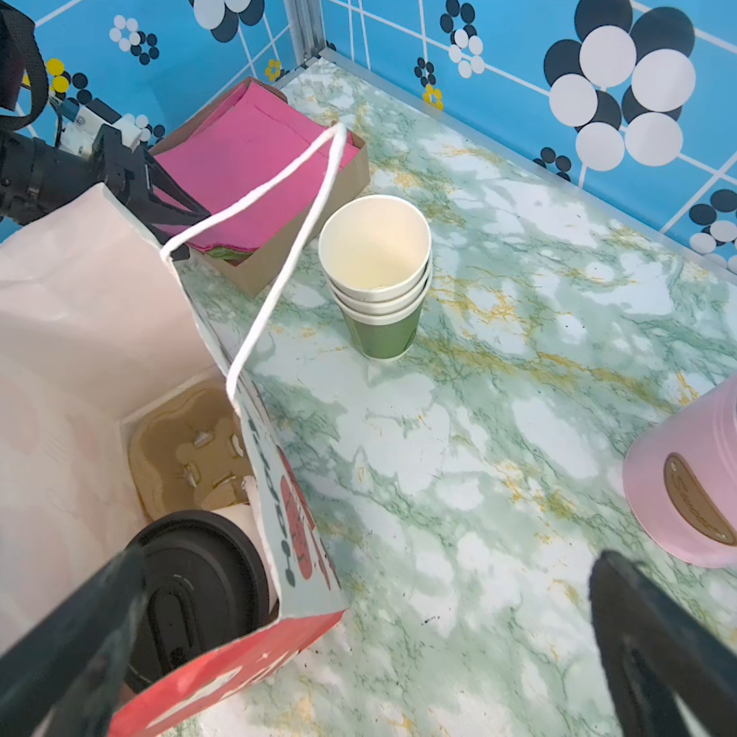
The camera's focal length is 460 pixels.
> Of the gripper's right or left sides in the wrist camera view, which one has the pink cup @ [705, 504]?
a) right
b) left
a
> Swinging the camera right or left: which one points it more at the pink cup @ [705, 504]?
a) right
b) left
a
